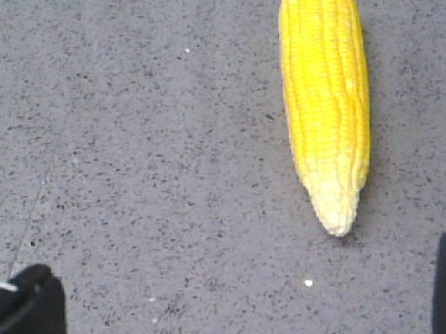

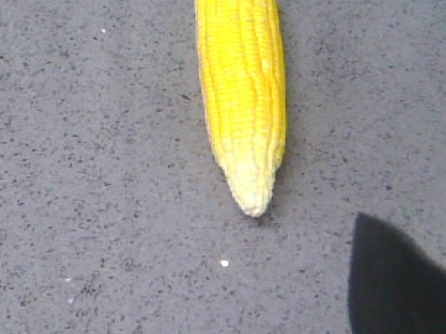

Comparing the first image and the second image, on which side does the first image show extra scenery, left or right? Left
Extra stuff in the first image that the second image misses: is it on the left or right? Left
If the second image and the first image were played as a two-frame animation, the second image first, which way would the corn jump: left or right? Right
